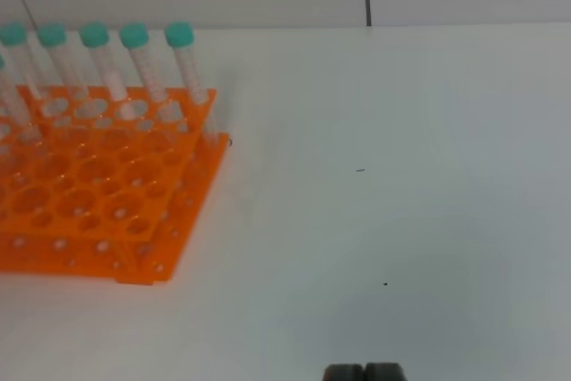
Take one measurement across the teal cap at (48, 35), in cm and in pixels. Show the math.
Actual span ~ 2.0 cm
Opposite edges: (39, 39), (64, 31)
Apparent span = sqrt((64 - 39)**2 + (39 - 31)**2) = 26 px
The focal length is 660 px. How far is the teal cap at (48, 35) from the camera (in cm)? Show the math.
Depth = focal length * actual span / apparent span = 660 * 2.0 / 26 = 50.8 cm
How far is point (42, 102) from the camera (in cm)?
57.2
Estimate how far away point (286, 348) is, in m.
0.45
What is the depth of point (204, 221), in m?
0.53
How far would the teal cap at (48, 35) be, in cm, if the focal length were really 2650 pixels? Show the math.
Depth = focal length * actual span / apparent span = 2650 * 2.0 / 26 = 203.8 cm
